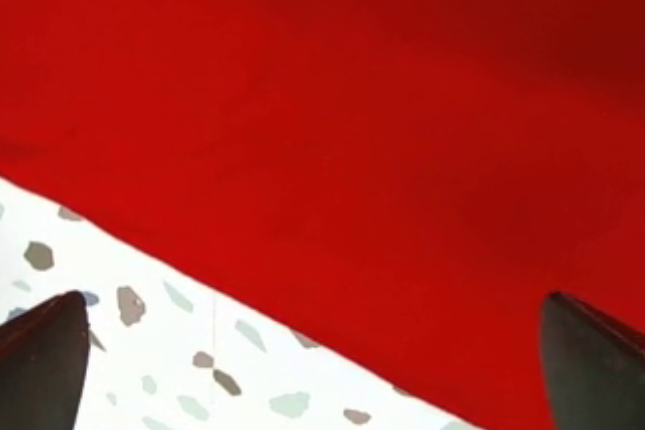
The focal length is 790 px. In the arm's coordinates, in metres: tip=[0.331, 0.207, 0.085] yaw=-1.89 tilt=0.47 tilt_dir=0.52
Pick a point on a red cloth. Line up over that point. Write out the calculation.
Red cloth: at (412, 29)
Where the gripper would land: (415, 141)
Error right in the image ≈ -0.002 m
Error up in the image ≈ 0.031 m
Image right, in the arm's axes = (cos(yaw), sin(yaw)) = (cos(-1.89), sin(-1.89)) = (-0.314, -0.949)
Image up, in the arm's axes = (-sin(yaw), cos(yaw)) = (0.949, -0.314)
Move = error right × image right + error up × image up = -0.002 × (-0.314, -0.949) + 0.031 × (0.949, -0.314) = (0.030, -0.008) m
New position = tip + move = (0.331, 0.207) + (0.030, -0.008) = (0.361, 0.199) m
Length of the move = √(0.030² + (-0.008)²) = 0.031 m
Lined up before the move (within 0.02 m)? 0.031 ≥ 0.02, so no
